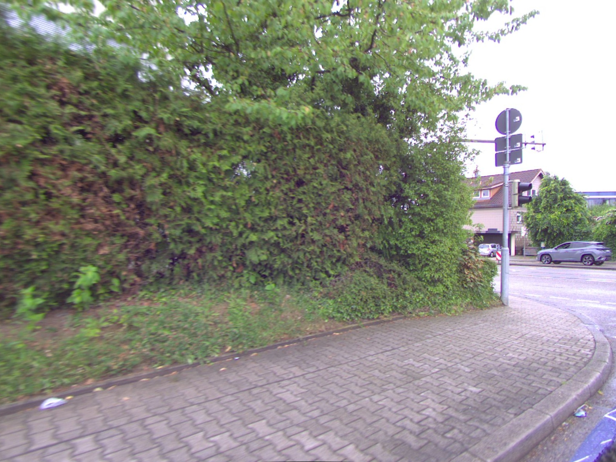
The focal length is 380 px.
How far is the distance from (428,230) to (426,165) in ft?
3.99

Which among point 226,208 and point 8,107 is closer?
point 8,107

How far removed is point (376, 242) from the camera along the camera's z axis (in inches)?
257

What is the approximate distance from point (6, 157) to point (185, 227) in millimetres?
1739

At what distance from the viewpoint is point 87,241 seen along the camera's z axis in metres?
3.66

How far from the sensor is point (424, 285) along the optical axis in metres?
6.75

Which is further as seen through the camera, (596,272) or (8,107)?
(596,272)

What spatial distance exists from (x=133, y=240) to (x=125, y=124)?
1146 millimetres

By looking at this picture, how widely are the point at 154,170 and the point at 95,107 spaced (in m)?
0.79

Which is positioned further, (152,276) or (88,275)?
(152,276)

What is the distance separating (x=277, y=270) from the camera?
520 centimetres

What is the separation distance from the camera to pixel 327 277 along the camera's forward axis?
545 cm

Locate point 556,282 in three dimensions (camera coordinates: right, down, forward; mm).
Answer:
(9581, 1886, 14712)

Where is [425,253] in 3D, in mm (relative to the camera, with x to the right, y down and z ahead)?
(2058, 376, 6678)

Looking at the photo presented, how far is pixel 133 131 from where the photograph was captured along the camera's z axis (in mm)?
3874

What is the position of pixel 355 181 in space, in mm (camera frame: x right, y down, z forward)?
(690, -701, 5595)

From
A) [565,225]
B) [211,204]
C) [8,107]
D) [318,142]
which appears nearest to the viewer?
[8,107]

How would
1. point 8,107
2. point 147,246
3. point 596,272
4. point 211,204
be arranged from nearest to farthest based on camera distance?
1. point 8,107
2. point 211,204
3. point 147,246
4. point 596,272

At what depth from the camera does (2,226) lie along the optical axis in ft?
10.6

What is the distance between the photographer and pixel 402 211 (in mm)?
7182

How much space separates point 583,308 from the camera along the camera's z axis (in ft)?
29.5

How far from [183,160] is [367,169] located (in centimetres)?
285

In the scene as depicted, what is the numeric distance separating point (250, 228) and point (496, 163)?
6607 millimetres
